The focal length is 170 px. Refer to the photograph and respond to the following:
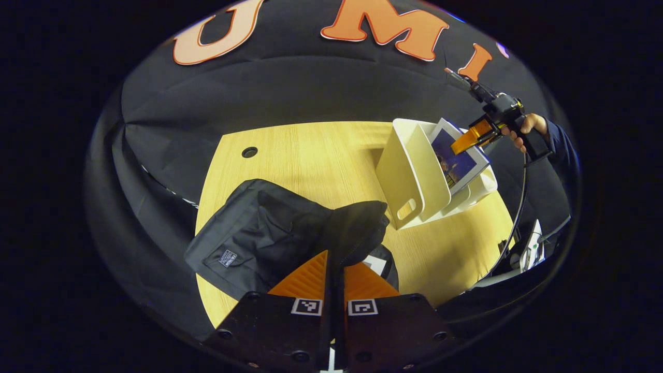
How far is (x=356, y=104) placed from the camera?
0.526 m

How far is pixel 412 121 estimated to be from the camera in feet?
1.208

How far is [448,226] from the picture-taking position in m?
0.410

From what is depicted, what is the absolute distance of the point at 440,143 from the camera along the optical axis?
0.344 meters

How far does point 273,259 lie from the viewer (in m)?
0.269

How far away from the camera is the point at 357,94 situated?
0.477 m

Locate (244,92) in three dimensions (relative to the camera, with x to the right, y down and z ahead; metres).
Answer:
(-0.275, -0.355, 0.389)

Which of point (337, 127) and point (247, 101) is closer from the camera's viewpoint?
point (247, 101)

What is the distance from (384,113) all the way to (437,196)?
43.9cm

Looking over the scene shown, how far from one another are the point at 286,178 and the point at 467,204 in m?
0.542

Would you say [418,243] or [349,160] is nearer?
[418,243]

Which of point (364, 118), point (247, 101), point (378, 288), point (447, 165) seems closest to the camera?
point (378, 288)

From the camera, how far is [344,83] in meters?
0.427

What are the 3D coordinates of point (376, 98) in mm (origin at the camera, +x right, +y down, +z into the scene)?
(164, -376, 495)

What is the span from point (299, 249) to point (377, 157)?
414mm

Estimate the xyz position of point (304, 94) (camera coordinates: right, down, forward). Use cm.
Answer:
(-8.7, -35.7, 45.2)

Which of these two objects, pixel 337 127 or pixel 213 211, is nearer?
pixel 213 211

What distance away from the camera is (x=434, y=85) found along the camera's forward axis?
0.404 metres

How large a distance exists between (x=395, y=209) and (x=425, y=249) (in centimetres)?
16.0

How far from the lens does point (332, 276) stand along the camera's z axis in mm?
96

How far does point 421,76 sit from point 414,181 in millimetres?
448

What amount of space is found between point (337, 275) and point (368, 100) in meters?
0.610

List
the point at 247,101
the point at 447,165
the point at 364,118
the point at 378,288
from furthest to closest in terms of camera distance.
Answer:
the point at 364,118 > the point at 247,101 > the point at 447,165 > the point at 378,288
